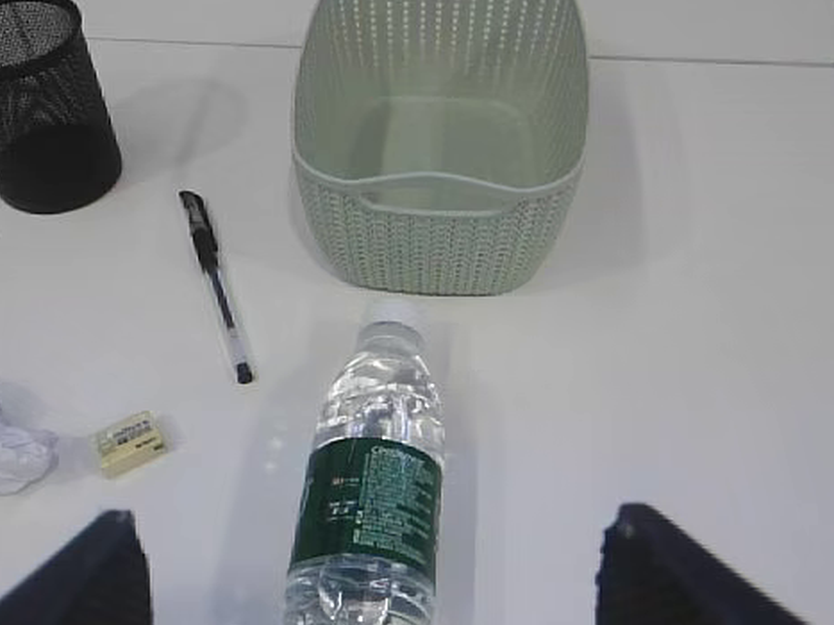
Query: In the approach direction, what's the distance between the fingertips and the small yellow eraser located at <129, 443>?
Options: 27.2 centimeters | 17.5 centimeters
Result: 27.2 centimeters
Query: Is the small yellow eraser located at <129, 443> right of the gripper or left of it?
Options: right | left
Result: left
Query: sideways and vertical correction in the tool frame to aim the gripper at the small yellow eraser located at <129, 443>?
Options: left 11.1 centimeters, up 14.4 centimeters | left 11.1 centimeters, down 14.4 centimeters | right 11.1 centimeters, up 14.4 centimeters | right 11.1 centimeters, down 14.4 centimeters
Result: left 11.1 centimeters, down 14.4 centimeters
